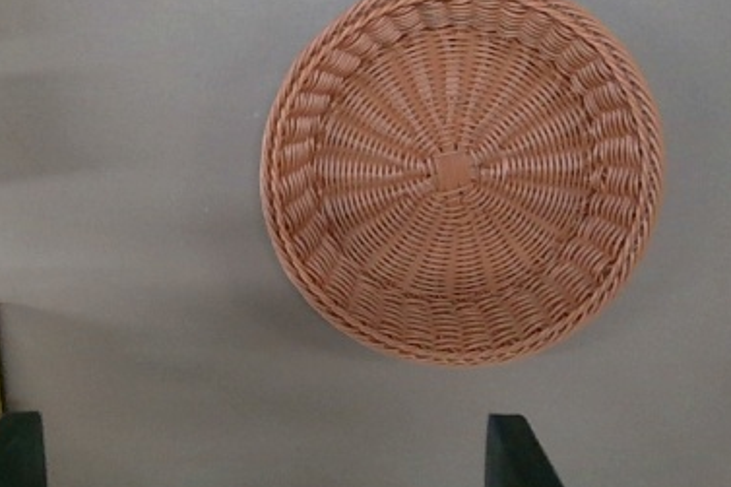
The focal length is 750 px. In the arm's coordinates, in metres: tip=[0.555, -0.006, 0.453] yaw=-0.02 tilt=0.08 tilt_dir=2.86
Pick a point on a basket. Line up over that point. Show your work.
Basket: pixel (462, 150)
Going straight down, the gripper lands at: (353, 170)
Error right in the picture ≈ 0.086 m
Error up in the picture ≈ 0.016 m
Picture right, in the arm's axes = (cos(yaw), sin(yaw)) = (cos(-0.02), sin(-0.02)) = (1.000, -0.020)
Picture up, in the arm's axes = (-sin(yaw), cos(yaw)) = (0.020, 1.000)
Move = error right × picture right + error up × picture up = 0.086 × (1.000, -0.020) + 0.016 × (0.020, 1.000) = (0.086, 0.014) m
Target = tip + move = (0.555, -0.006) + (0.086, 0.014) = (0.641, 0.008) m
Distance to move = √(0.086² + 0.014²) = 0.087 m
Already lined up (within 0.02 m)? 0.087 ≥ 0.02, so no
